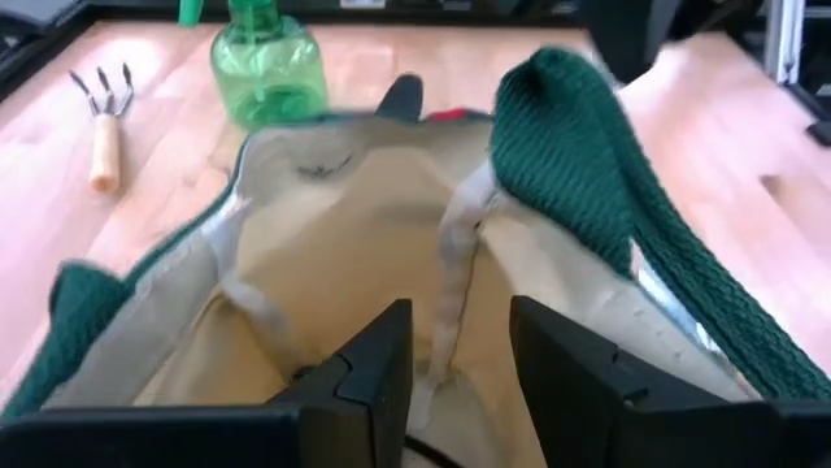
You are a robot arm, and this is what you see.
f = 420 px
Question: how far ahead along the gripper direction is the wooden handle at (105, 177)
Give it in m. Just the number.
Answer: 0.186

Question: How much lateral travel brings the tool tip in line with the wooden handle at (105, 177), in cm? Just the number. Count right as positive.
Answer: -22.6

